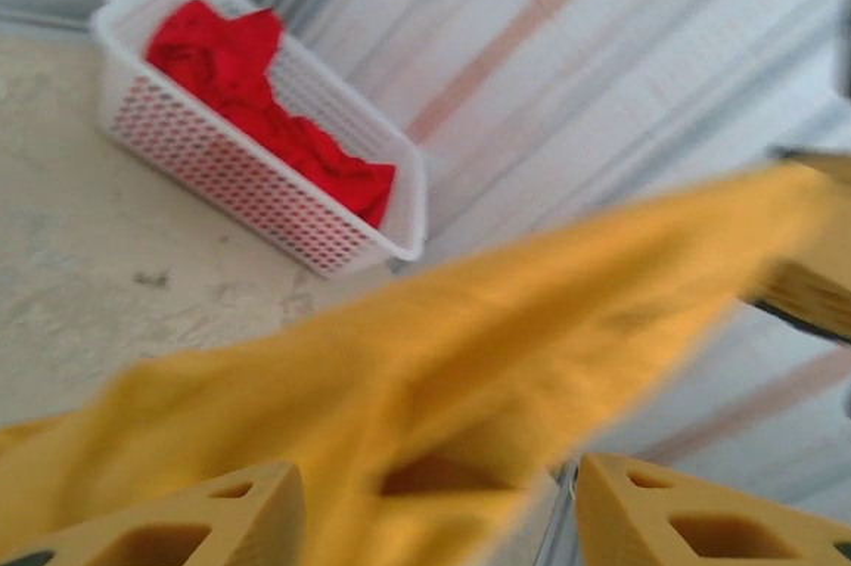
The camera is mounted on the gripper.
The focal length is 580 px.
Q1. Are my finger tips less than 34 mm off from the yellow cloth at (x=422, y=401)?
A1. No

